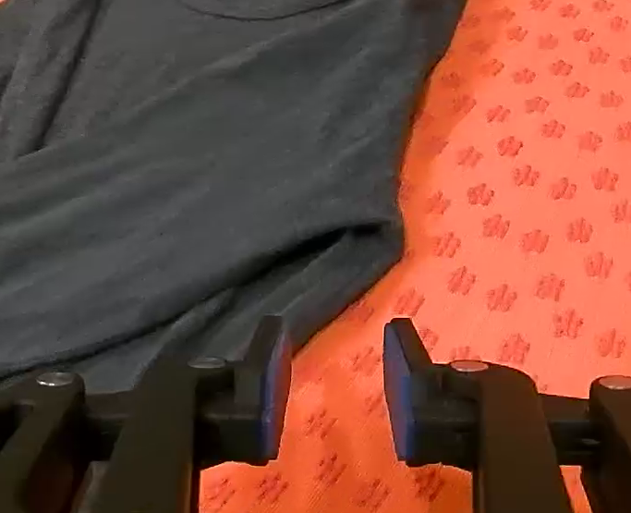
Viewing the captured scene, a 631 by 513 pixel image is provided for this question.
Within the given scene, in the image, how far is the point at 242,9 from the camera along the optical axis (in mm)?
394

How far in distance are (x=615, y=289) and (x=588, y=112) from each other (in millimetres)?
94

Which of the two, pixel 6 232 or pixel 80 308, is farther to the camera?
pixel 6 232

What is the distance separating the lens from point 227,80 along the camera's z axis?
345mm

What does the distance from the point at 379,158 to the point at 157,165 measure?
11.0 centimetres

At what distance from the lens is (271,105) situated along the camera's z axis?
32.8 centimetres

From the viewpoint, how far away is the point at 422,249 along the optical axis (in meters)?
0.274

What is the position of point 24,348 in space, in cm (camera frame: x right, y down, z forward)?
(-12.7, 4.3, 28.0)

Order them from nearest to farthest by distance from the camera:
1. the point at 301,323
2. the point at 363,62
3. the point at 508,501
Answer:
the point at 508,501, the point at 301,323, the point at 363,62

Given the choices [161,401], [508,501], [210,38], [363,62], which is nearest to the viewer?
[508,501]

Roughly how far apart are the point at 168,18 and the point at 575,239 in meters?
0.288

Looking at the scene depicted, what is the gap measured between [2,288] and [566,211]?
0.255 m

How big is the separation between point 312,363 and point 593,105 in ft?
0.562

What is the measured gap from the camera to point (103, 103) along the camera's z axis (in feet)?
1.232

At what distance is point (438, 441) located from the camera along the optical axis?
0.306 ft

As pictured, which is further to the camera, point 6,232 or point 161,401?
point 6,232

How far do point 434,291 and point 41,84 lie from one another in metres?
0.274

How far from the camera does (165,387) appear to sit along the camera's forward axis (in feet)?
0.298

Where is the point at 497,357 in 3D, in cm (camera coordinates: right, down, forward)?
(6.5, 3.7, 24.0)

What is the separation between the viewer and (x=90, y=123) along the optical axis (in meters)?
0.368

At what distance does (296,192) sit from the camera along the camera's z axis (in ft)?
0.939

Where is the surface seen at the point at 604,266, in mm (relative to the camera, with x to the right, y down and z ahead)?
(111, 6, 247)

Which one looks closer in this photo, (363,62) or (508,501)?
(508,501)
